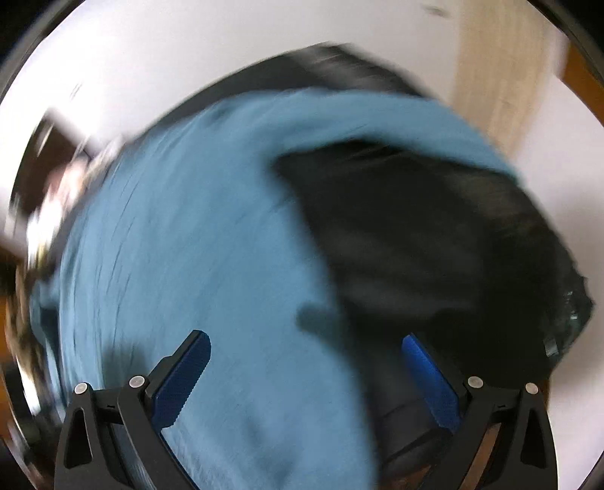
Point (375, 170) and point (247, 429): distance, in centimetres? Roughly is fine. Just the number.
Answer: 22
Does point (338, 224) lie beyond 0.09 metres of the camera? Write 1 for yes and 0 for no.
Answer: 1
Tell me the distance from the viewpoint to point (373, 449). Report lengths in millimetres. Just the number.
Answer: 111
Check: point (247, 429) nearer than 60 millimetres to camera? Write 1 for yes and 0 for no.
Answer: 0
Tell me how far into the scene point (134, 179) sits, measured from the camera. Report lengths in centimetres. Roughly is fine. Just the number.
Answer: 28
